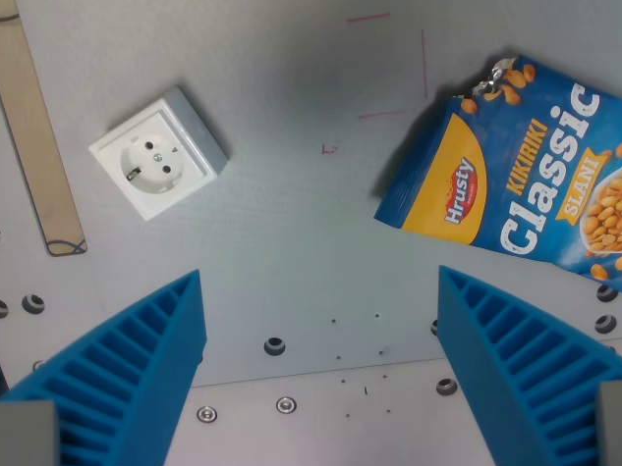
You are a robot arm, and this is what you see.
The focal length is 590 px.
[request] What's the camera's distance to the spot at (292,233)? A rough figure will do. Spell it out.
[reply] four hundred fifty-eight millimetres
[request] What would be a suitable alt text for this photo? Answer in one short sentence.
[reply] A robot gripper's view of a grey surface with a white socket, a snack packet and a wooden strip.
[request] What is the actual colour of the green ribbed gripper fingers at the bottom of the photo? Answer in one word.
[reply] Blue
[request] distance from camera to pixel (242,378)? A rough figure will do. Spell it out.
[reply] five hundred nine millimetres
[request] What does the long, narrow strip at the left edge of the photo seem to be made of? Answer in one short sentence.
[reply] It seems to be made of wood.
